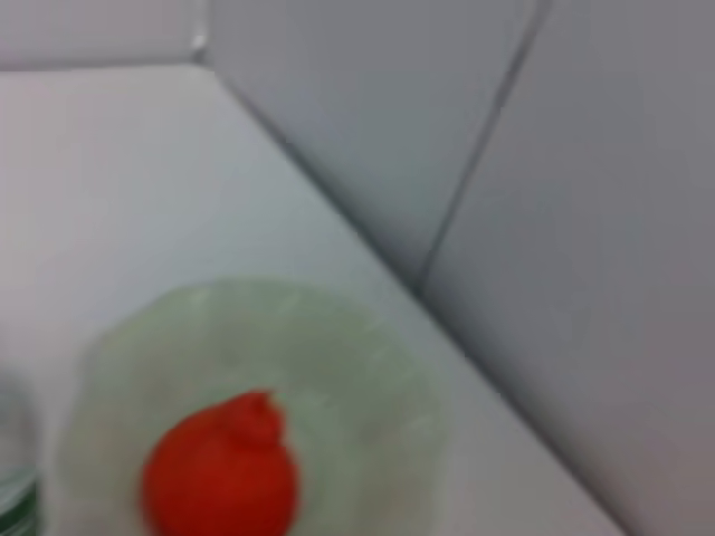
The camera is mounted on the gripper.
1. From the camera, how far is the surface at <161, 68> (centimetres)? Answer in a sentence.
I'd say 74.9 centimeters.
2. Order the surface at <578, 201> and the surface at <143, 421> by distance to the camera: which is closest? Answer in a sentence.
The surface at <143, 421> is nearer.
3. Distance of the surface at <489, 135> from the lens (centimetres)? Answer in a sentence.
It's about 50.3 centimeters away.
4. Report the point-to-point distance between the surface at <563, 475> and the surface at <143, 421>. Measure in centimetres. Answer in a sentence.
It's about 28.4 centimeters.
